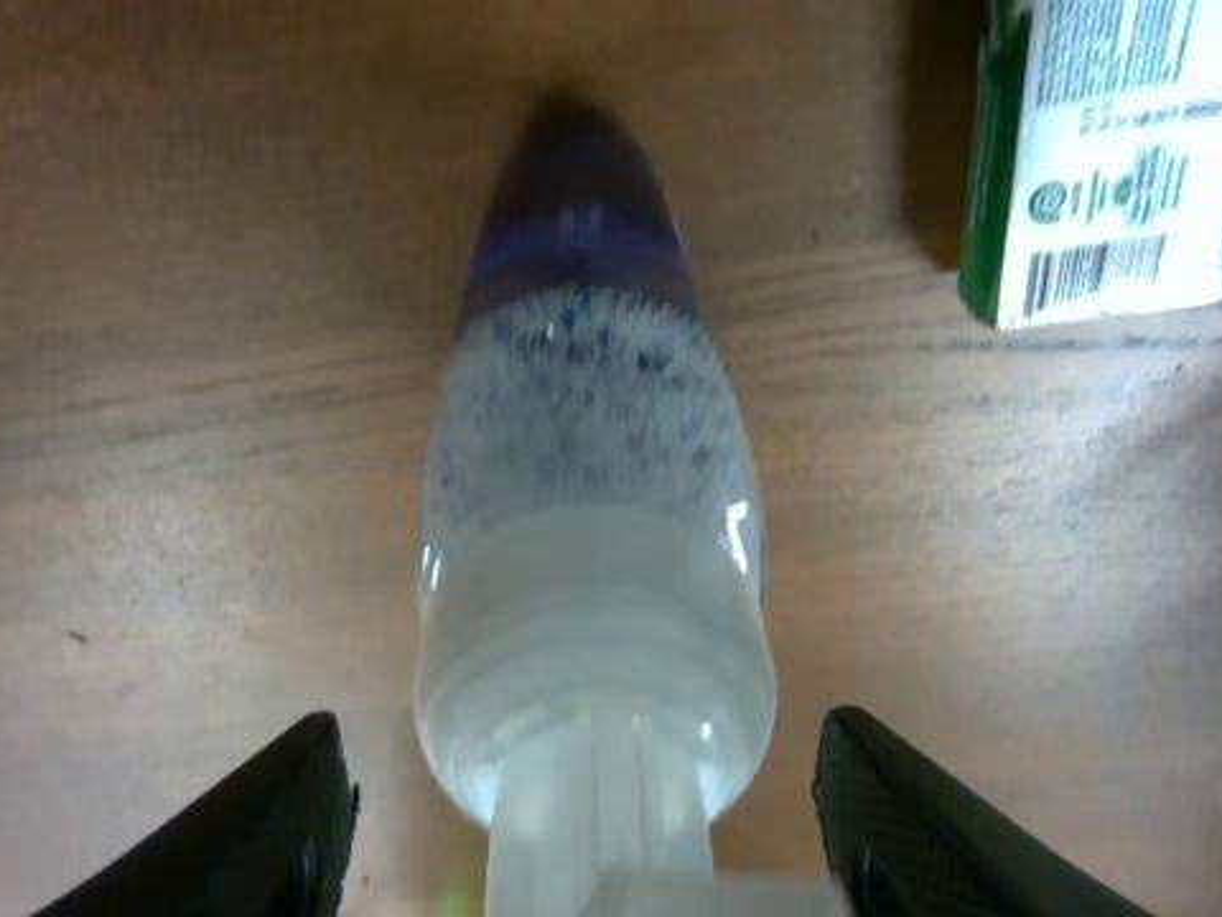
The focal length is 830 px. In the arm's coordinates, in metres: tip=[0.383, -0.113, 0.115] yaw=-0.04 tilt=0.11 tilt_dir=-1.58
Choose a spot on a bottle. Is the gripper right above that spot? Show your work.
Bottle: at (599, 683)
Where the gripper would land: (589, 324)
Offset right in the image ≈ 0.001 m
Offset up in the image ≈ 0.018 m, after correcting for the viewing angle (in raw pixels, the point is below the landing spot)
Image right, in the arm's axes = (cos(yaw), sin(yaw)) = (cos(-0.04), sin(-0.04)) = (0.999, -0.040)
Image up, in the arm's axes = (-sin(yaw), cos(yaw)) = (0.040, 0.999)
Move = offset right × image right + offset up × image up = 0.001 × (0.999, -0.040) + 0.018 × (0.040, 0.999) = (0.002, 0.018) m
New position = tip + move = (0.383, -0.113) + (0.002, 0.018) = (0.385, -0.095) m
Length of the move = √(0.002² + 0.018²) = 0.018 m
Lined up (within 0.02 m)? 0.018 < 0.02, so yes
